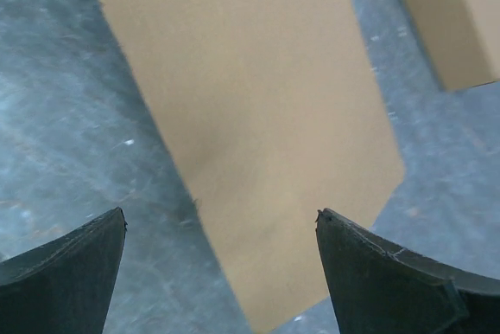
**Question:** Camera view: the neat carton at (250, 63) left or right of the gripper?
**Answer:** right

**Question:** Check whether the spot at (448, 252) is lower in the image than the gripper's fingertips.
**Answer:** yes

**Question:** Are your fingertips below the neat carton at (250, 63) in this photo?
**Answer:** yes

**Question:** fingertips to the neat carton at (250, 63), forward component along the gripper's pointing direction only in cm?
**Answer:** 9.5 centimeters

